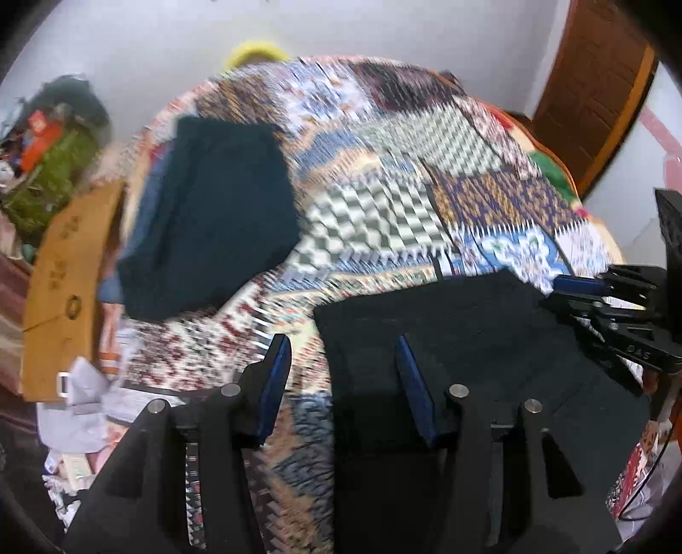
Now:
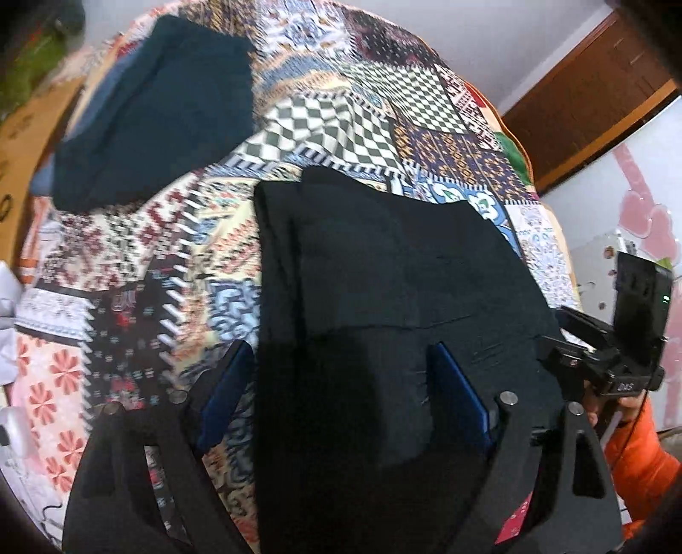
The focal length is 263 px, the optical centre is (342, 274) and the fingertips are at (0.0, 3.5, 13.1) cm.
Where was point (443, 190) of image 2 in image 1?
[492, 244]
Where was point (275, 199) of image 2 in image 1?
[328, 326]
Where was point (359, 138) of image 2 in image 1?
[400, 218]
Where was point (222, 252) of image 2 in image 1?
[296, 369]
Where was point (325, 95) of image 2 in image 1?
[359, 181]
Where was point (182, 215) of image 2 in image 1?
[254, 333]
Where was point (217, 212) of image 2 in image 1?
[285, 327]
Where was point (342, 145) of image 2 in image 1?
[386, 234]
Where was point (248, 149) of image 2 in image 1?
[300, 258]
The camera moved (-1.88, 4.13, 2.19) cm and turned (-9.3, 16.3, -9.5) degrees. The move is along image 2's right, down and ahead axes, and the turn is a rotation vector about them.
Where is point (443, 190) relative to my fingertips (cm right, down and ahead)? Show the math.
In image 1: (492, 244)
Lens distortion: too large to triangulate
Depth by eye ≈ 29.5 cm
Right of the camera ≈ 12.4 cm
Down from the camera ≈ -10.4 cm
Offset = (right, down, depth) − fingertips = (12.4, -10.4, 29.5) − (0.0, 3.5, 13.1) = (12.4, -13.9, 16.4) cm
If I closed now, would that point be between the fingertips? no
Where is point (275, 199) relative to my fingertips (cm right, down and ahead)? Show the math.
In image 1: (328, 326)
Lens distortion: small
Without the rotation = (328, 326) rotated by (9.3, -16.3, 9.5) degrees = (245, 275)
Parallax in y = 275 − 199 = 76 px
Pixels from centre = 275 − 274 = 1 px
Depth = (focal length × move down − pixels from centre × move ahead) / parallax = (263 × 4.13 − 1 × 2.19) / 76 = (1086.19 − 2.19) / 76 = 1084 / 76 = 14.3 cm
Right of the camera ≈ -3.8 cm
Down from the camera ≈ -4.3 cm
Offset = (right, down, depth) − fingertips = (-3.8, -4.3, 14.3) − (0.0, 3.5, 13.1) = (-3.8, -7.8, 1.2) cm
If I closed now, would that point be between the fingertips? no
